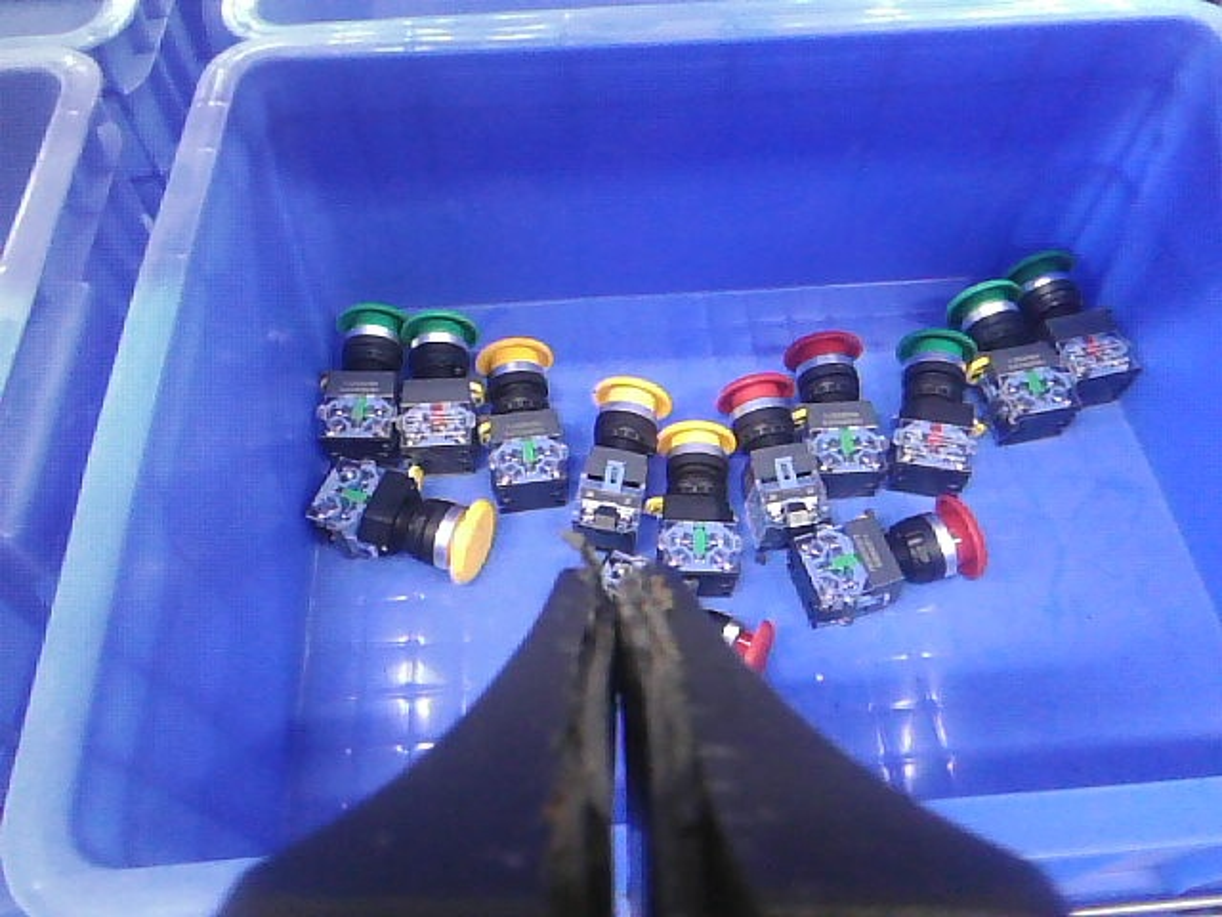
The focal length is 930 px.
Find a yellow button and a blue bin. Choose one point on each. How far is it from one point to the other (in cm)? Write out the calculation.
Yellow button: at (478, 526), depth ≈ 40.1 cm
Blue bin: at (676, 205), depth ≈ 45.6 cm
Offset across the image ≈ 17.4 cm
Depth offset = 45.6 - 40.1 = 5.5 cm
Straight-line distance = √(offset across the image² + depth offset²) = √(17.4² + 5.5²) = 18.2 cm
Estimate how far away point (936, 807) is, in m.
0.22
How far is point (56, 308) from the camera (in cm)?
32.4
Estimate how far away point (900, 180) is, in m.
0.45
